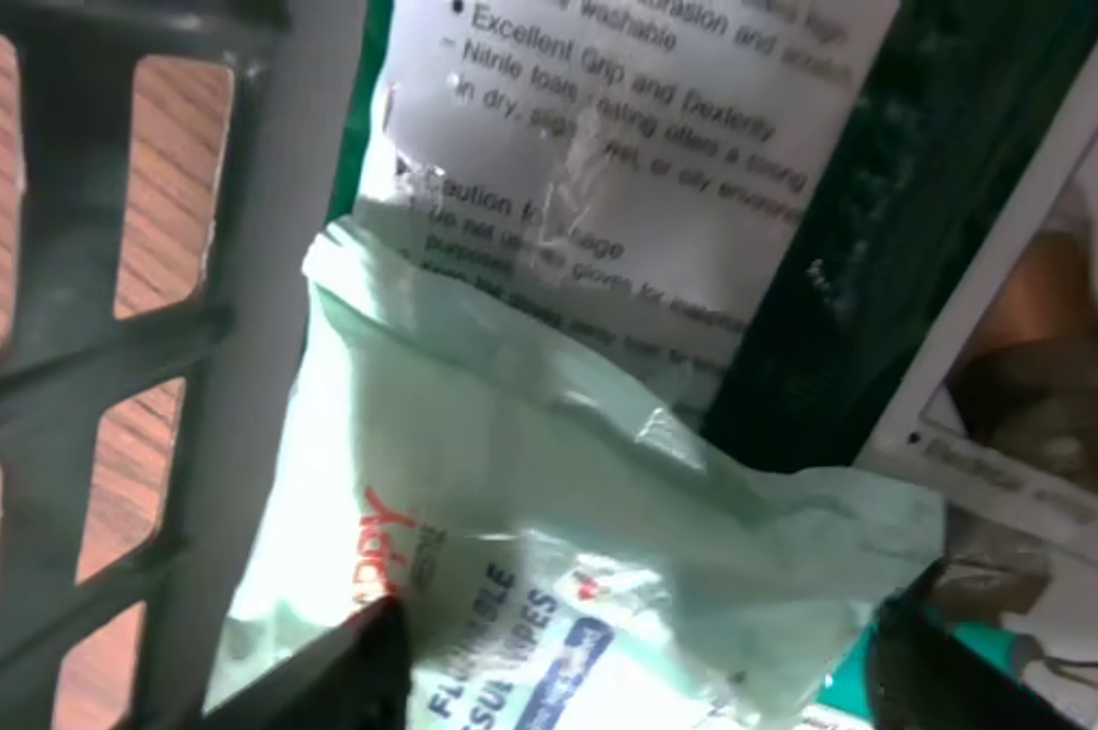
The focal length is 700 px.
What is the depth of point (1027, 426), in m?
0.092
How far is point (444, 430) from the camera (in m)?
0.082
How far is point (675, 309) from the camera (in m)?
0.085
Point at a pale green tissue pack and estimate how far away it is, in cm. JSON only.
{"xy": [640, 584], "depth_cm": 8.6}
